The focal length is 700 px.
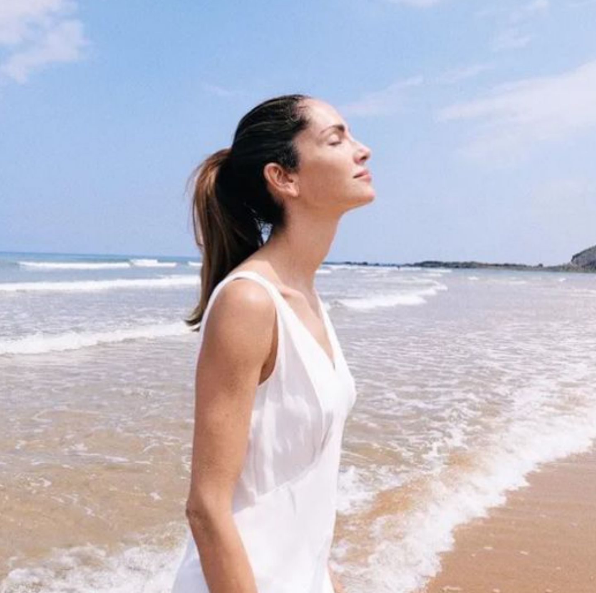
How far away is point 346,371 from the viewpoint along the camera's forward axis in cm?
166

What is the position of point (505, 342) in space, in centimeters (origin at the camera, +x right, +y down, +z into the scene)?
(435, 97, 1455)

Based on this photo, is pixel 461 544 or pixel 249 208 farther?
pixel 461 544

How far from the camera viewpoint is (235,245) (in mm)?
1805

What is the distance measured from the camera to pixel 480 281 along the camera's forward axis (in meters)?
58.6

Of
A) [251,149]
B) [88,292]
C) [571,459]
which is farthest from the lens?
[88,292]

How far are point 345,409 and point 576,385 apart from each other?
901cm

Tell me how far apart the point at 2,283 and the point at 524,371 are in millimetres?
26528

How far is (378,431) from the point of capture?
703cm

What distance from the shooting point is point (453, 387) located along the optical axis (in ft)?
31.1

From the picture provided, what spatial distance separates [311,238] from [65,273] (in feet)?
154

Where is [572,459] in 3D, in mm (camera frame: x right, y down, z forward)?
(2489, 1478, 6293)

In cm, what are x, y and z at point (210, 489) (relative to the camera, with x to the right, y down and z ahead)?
(-17, 38, 139)

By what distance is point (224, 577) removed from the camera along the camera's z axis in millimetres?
1376

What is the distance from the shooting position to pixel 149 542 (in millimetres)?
4293

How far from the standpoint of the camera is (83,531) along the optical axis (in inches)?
177

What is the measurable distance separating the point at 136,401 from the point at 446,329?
10326 millimetres

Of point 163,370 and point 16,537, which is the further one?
point 163,370

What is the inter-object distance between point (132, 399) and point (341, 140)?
7.13m

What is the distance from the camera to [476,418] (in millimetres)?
7735

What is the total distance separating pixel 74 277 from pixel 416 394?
108 ft

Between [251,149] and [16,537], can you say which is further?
[16,537]

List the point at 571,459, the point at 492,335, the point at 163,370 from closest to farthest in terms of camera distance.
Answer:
the point at 571,459, the point at 163,370, the point at 492,335
